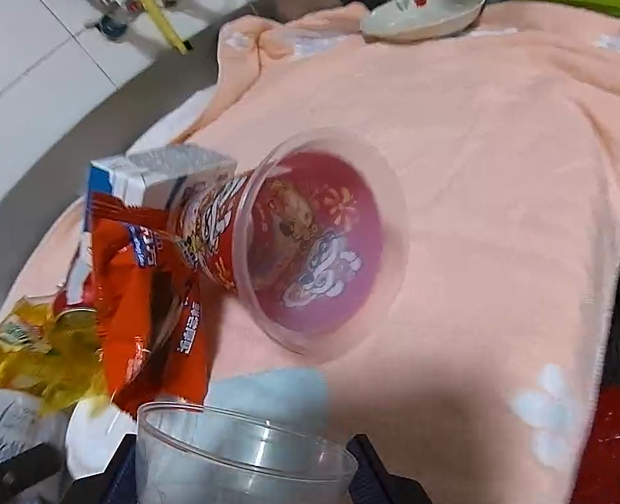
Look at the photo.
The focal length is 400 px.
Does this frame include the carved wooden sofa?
No

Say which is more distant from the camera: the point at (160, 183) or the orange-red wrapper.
The point at (160, 183) is the more distant one.

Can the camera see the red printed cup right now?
Yes

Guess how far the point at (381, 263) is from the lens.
It's roughly 8.1in from the lens.

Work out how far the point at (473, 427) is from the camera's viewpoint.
The depth is 5.1in.

